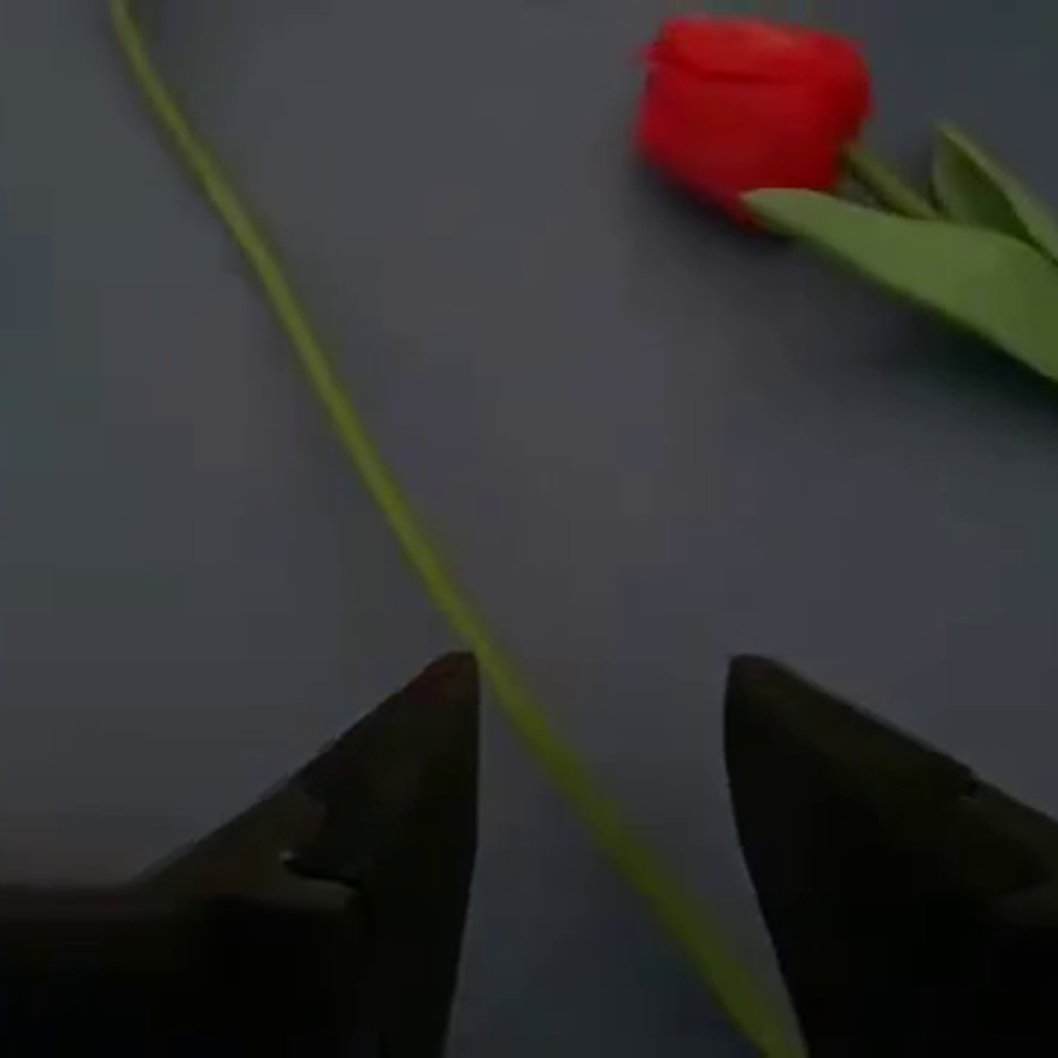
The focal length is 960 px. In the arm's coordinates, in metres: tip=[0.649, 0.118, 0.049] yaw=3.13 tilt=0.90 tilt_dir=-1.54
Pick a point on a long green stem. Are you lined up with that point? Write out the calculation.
Long green stem: at (421, 553)
Spot straight below the gripper: (612, 778)
Error right in the image ≈ -0.028 m
Error up in the image ≈ 0.035 m
Image right, in the arm's axes = (cos(yaw), sin(yaw)) = (cos(3.13), sin(3.13)) = (-1.000, 0.012)
Image up, in the arm's axes = (-sin(yaw), cos(yaw)) = (-0.012, -1.000)
Move = error right × image right + error up × image up = -0.028 × (-1.000, 0.012) + 0.035 × (-0.012, -1.000) = (0.028, -0.035) m
Target = tip + move = (0.649, 0.118) + (0.028, -0.035) = (0.677, 0.083) m
Length of the move = √(0.028² + (-0.035)²) = 0.045 m
Lined up (within 0.02 m)? 0.045 ≥ 0.02, so no
